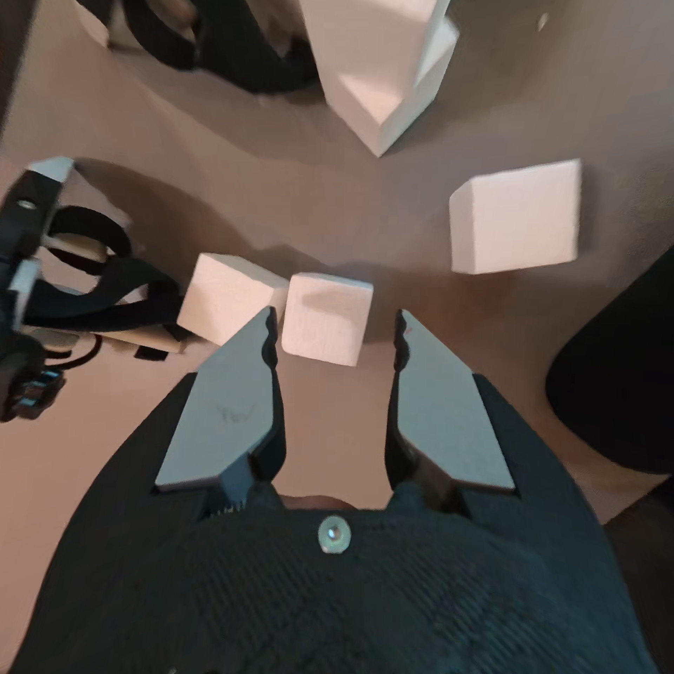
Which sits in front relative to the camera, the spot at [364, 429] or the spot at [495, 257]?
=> The spot at [495, 257].
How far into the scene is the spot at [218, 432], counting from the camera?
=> That's 7.2 centimeters.
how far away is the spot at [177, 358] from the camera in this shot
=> That's 24.2 centimeters.
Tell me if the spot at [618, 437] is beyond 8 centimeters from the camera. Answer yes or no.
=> yes
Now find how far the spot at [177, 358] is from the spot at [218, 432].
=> About 20.0 centimeters.
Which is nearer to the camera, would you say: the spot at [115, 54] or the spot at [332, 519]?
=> The spot at [332, 519], by the look of it.
